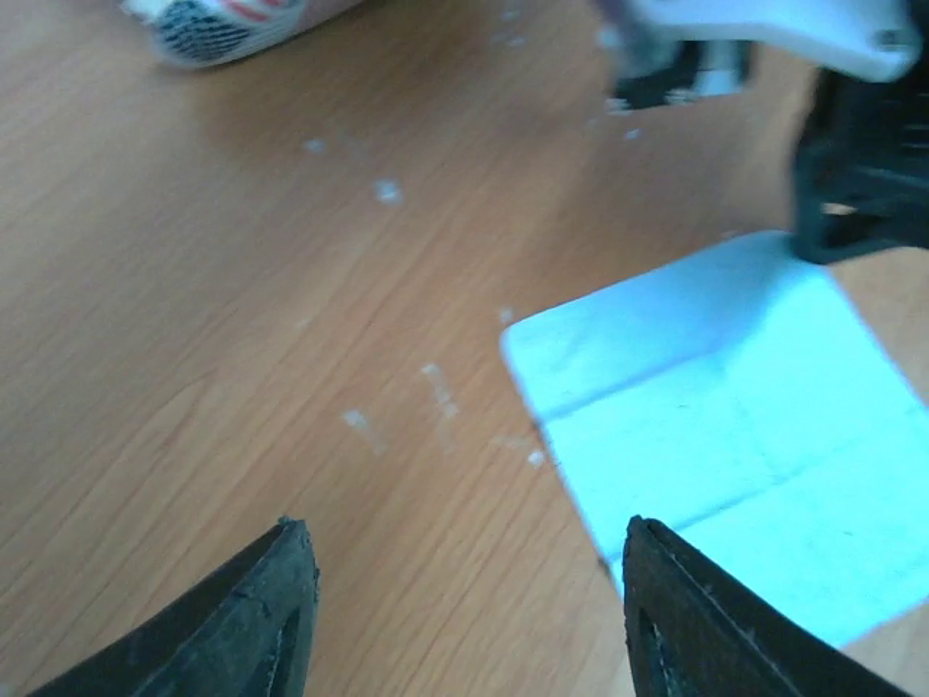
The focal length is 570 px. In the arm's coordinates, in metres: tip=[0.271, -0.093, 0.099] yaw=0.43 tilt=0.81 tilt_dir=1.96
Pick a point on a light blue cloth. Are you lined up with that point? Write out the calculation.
Light blue cloth: at (714, 395)
Spot straight below the gripper: (455, 564)
Gap right in the image ≈ 0.093 m
Gap up in the image ≈ 0.057 m
Image right, in the arm's axes = (cos(yaw), sin(yaw)) = (cos(0.43), sin(0.43)) = (0.909, 0.417)
Image up, in the arm's axes = (-sin(yaw), cos(yaw)) = (-0.417, 0.909)
Move = gap right · image right + gap up · image up = 0.093 · (0.909, 0.417) + 0.057 · (-0.417, 0.909) = (0.061, 0.091) m
New position = tip + move = (0.271, -0.093) + (0.061, 0.091) = (0.332, -0.002) m
Distance to move = √(0.061² + 0.091²) = 0.110 m
Lined up (within 0.02 m)? 0.110 ≥ 0.02, so no
